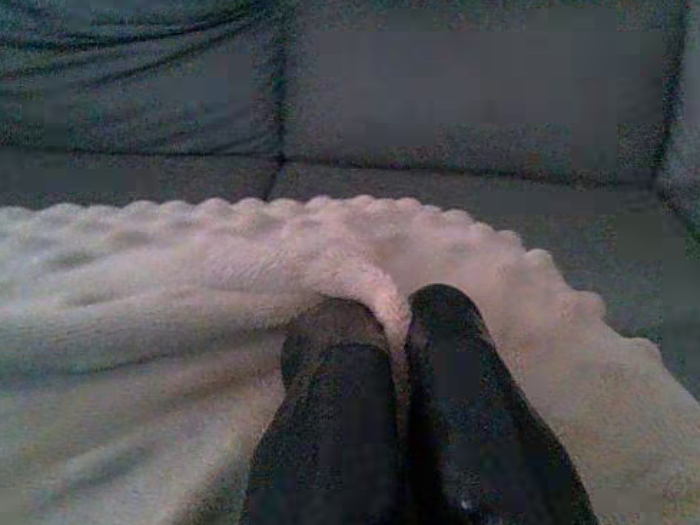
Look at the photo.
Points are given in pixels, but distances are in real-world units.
Euclidean distance the spot at x=138, y=228 to the spot at x=191, y=431 = 0.069 m
Euclidean distance the spot at x=434, y=233 to the spot at x=258, y=90 = 0.737 m
Euclidean distance the spot at x=382, y=328 to the spot at x=225, y=133 = 0.797 m
camera depth of the spot at x=191, y=431 = 0.092 m
closer: the spot at x=258, y=90 or the spot at x=434, y=233 = the spot at x=434, y=233
the spot at x=497, y=286 z distance from camera = 0.135 m
the spot at x=225, y=133 or the spot at x=382, y=328 in front = the spot at x=382, y=328
